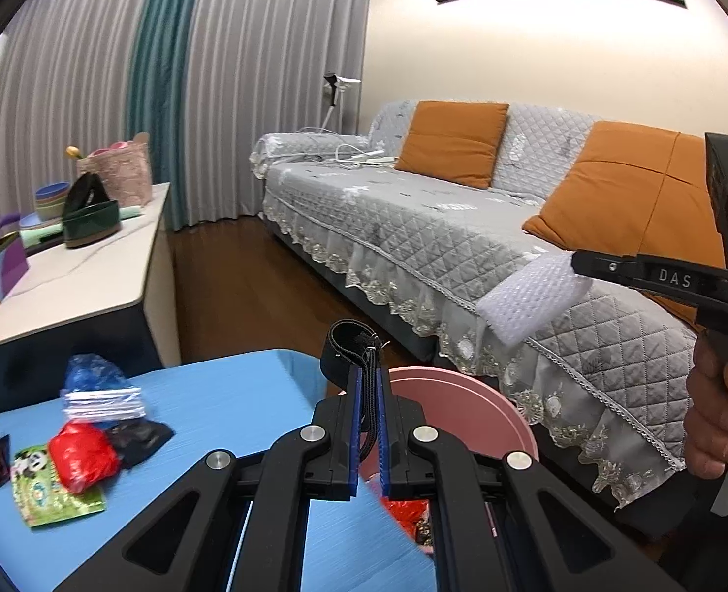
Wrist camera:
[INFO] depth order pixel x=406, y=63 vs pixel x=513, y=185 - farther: pixel x=406, y=63
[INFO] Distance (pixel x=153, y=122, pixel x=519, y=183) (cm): 205.4
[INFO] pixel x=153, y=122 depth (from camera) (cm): 132.7
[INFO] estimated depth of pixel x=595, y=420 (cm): 35.4
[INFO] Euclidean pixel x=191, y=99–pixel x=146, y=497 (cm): 211.2
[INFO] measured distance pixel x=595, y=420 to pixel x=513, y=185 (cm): 94.6
